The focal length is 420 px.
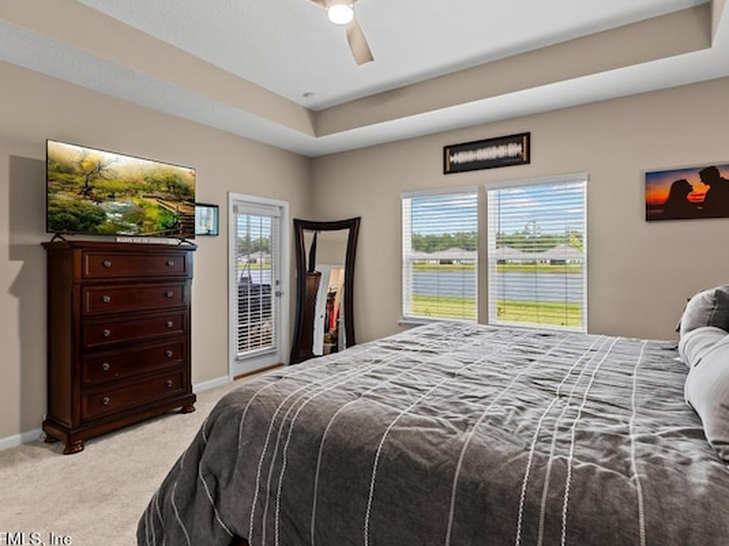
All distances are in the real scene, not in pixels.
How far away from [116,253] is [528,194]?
3.61m

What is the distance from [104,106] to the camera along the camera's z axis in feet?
11.1

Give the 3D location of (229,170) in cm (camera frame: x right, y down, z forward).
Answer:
(-144, -109, 446)

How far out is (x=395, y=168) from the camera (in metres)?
4.83

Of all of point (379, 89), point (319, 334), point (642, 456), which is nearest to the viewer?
point (642, 456)

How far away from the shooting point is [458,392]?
59.6 inches

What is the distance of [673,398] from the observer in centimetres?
144

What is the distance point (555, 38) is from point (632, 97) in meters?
0.92

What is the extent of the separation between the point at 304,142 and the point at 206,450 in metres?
3.93

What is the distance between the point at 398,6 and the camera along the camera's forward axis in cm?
279

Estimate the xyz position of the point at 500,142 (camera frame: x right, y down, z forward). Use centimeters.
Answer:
(133, -128, 417)

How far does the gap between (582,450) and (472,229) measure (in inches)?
139

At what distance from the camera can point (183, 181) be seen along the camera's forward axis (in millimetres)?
3777

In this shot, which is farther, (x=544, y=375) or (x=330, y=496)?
(x=544, y=375)

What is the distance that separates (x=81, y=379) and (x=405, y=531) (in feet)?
9.00

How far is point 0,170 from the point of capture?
284 cm

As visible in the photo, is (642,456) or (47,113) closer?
(642,456)

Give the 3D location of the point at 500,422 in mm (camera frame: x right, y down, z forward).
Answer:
(396, 437, 1238)

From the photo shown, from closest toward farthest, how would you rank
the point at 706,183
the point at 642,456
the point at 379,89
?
1. the point at 642,456
2. the point at 706,183
3. the point at 379,89

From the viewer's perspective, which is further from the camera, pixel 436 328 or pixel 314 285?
pixel 314 285

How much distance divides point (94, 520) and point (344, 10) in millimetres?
2797

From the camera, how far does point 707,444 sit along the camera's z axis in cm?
107

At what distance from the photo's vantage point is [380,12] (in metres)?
2.87
